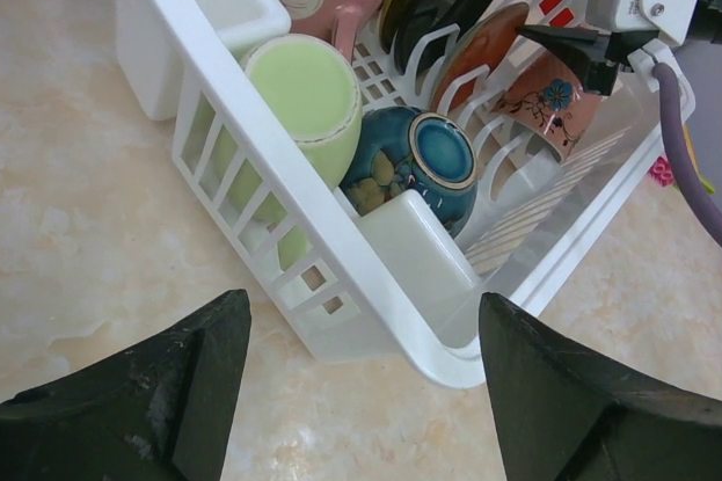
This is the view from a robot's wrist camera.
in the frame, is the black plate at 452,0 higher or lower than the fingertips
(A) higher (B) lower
(A)
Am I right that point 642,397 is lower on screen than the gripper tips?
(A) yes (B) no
(A)
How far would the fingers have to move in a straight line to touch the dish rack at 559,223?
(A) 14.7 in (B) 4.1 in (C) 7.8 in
(C)
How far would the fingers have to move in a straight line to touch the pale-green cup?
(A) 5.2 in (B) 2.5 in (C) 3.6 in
(A)
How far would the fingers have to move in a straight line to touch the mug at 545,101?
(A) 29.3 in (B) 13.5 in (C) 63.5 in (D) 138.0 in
(B)
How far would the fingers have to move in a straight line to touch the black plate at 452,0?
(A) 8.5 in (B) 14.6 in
(B)
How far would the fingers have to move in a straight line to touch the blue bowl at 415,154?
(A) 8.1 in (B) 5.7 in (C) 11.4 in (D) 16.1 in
(A)
